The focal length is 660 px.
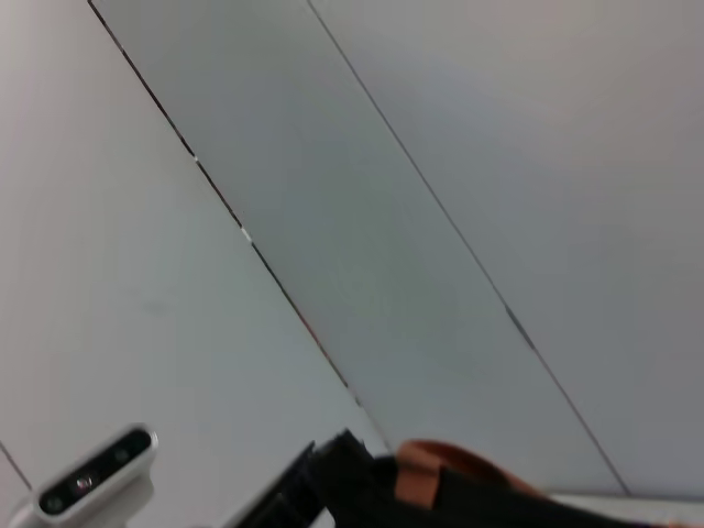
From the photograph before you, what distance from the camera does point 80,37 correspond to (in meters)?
0.967

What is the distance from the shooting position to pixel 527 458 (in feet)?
2.515

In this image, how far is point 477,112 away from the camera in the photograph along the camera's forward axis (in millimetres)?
559

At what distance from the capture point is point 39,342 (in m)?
0.855

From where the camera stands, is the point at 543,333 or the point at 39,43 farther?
the point at 39,43

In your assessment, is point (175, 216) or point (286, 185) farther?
point (175, 216)

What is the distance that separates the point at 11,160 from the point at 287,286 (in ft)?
1.329

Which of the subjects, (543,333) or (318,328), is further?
(318,328)

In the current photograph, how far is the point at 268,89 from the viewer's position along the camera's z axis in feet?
2.515

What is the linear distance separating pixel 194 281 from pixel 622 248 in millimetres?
617

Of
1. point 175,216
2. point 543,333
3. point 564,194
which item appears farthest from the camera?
point 175,216

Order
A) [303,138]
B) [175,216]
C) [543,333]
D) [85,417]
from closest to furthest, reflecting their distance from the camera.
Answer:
[543,333] < [303,138] < [85,417] < [175,216]

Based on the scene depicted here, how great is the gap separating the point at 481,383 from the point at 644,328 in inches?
9.43

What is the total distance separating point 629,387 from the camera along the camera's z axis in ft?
1.965

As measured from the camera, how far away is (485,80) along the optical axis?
1.758 feet

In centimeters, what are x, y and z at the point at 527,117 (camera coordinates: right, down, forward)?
(13.2, -11.7, 52.6)

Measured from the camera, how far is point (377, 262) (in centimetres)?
78.4

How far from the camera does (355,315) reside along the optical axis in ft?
2.907

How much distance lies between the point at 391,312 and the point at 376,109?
271 mm

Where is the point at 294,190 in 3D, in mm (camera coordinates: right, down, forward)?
(-82, -94, 839)

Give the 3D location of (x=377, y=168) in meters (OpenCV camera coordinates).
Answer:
(0.019, -0.101, 0.695)

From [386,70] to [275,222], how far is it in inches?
14.12

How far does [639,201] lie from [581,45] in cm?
12.2
